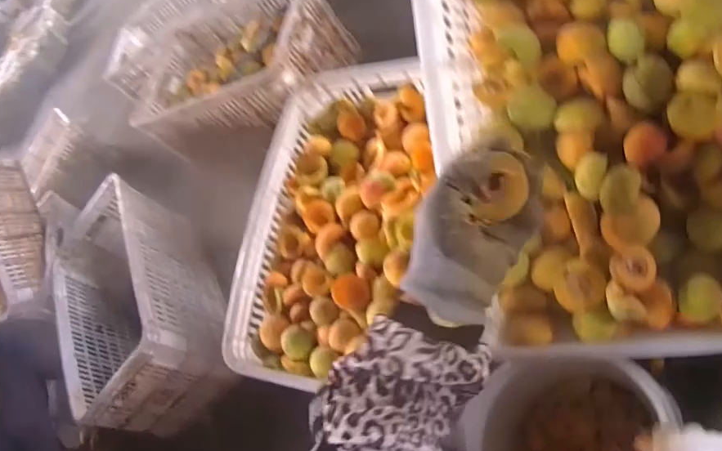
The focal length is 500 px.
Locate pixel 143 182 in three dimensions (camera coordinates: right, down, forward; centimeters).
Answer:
(-86.0, -15.8, 183.4)

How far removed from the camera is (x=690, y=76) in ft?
1.231

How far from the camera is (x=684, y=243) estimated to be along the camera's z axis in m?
0.413

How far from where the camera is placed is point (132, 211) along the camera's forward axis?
111.1 cm

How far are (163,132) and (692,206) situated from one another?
46.55 inches

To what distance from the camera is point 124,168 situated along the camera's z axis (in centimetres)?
176.3

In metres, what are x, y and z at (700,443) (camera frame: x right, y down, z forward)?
(0.273, 0.192, 0.322)

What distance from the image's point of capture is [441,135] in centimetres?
44.2

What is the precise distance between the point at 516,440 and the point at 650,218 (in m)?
0.475

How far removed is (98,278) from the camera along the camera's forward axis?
4.284ft

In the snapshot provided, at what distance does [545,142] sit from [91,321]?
1189mm

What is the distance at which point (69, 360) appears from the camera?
102.2 centimetres

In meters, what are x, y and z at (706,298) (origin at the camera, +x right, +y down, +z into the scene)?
(0.311, 0.072, 0.376)

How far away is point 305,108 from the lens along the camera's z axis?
89.8cm

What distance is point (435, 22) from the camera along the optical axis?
0.422 m
